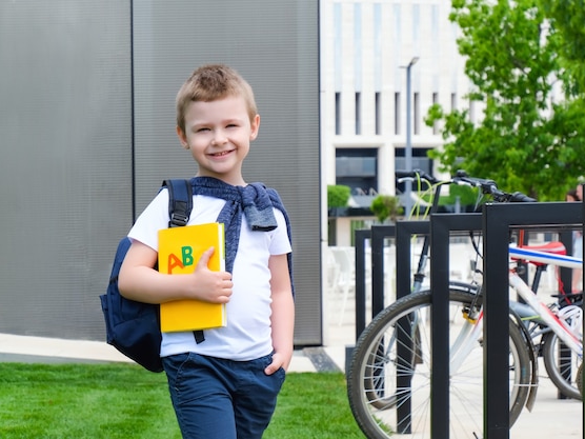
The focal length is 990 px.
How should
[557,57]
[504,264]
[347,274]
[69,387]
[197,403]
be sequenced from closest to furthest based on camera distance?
[197,403], [504,264], [69,387], [347,274], [557,57]

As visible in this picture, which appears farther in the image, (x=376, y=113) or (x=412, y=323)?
(x=376, y=113)

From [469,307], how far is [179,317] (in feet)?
6.79

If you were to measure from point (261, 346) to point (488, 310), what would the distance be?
980 millimetres

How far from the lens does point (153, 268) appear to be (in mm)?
2520

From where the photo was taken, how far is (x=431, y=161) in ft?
224

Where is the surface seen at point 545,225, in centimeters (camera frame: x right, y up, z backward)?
(86, -2, -337)

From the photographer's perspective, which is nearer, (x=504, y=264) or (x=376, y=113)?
(x=504, y=264)

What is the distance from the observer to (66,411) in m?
5.54

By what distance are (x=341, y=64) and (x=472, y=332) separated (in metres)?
59.9

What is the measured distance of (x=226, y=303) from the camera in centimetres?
247

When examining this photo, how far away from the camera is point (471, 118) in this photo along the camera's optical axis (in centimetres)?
6491

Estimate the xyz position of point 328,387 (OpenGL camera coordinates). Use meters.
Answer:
(0.23, -1.09, -6.38)

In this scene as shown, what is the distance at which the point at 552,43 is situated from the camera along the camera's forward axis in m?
23.3

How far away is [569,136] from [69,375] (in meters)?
19.9

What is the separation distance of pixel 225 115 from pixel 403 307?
6.08 feet

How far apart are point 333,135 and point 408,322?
6173cm

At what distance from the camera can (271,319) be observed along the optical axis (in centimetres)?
261

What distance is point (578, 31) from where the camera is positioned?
15928mm

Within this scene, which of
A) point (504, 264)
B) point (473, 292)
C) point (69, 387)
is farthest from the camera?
point (69, 387)

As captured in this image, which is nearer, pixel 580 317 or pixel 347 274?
pixel 580 317

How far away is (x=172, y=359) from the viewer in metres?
2.47

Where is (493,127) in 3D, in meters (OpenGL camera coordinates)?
(5.11, 2.32, -25.04)
